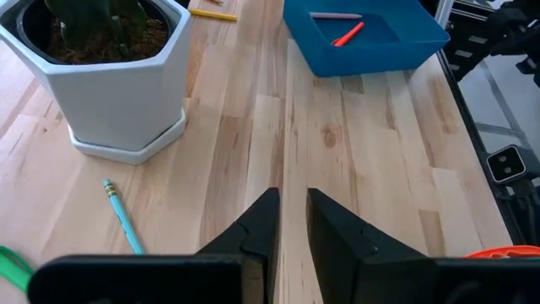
TCP to the teal pencil at pixel (125, 225) along tool axis - 13.0 centimeters
the teal pencil at pixel (125, 225) side-to-side offset - 15.5 centimeters to the left
